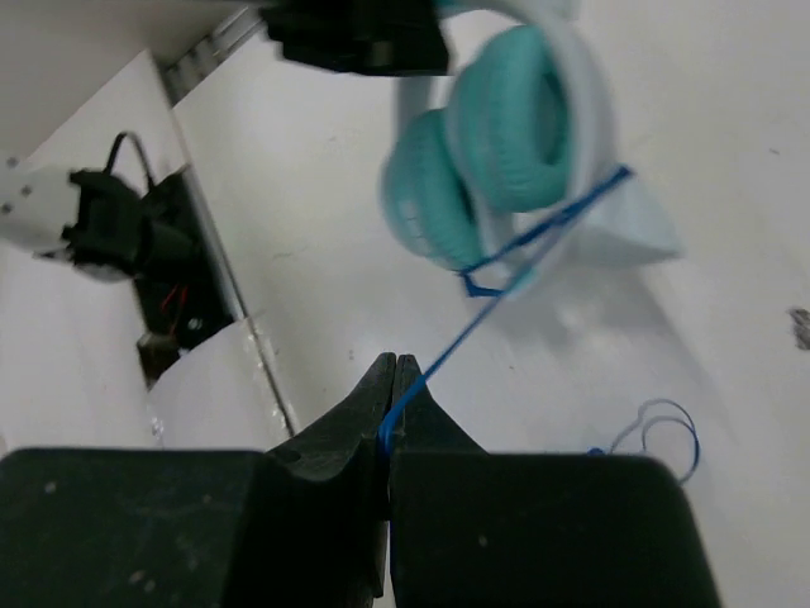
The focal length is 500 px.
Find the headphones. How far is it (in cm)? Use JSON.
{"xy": [522, 142], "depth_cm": 22.3}
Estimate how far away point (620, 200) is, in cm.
22.5
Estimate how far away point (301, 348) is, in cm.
47.0
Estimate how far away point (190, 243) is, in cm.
52.1
